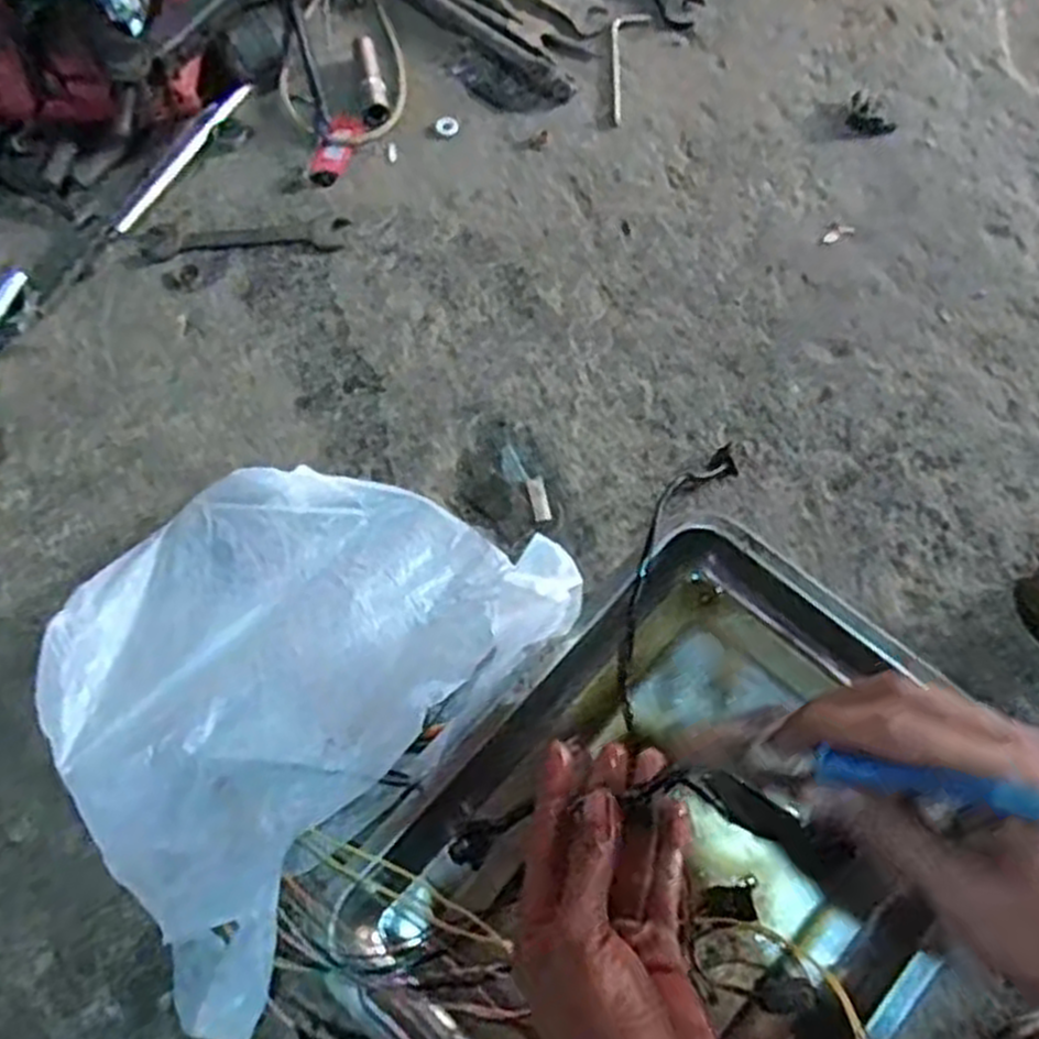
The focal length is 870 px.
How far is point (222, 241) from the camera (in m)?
0.68
